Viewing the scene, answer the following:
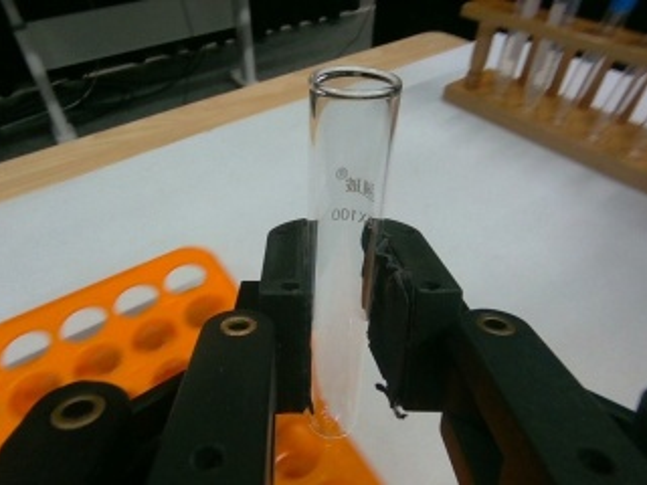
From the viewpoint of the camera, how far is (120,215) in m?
0.30

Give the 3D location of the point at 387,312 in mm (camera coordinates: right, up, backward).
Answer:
(12, -13, -85)

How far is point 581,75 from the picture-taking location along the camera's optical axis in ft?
1.53

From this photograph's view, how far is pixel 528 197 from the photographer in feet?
1.05

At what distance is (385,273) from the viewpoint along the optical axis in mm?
86

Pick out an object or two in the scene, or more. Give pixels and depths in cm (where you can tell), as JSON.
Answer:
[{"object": "clear glass test tube", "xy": [348, 233]}, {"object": "orange rack", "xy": [73, 342], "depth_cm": 16.9}]

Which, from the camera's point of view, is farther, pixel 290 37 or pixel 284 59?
pixel 290 37

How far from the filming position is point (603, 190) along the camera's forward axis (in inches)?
12.83

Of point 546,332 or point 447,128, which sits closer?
point 546,332

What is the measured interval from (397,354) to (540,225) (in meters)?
0.25

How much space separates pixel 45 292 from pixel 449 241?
0.25m

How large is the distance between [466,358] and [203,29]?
6.065ft

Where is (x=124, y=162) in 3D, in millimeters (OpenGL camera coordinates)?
(-159, 64, -342)

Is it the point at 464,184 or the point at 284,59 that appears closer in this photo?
the point at 464,184

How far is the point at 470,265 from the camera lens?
0.27 meters

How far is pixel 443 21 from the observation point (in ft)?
4.22

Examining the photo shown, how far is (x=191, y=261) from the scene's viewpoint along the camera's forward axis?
20.1 cm

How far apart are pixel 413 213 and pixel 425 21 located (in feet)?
4.08
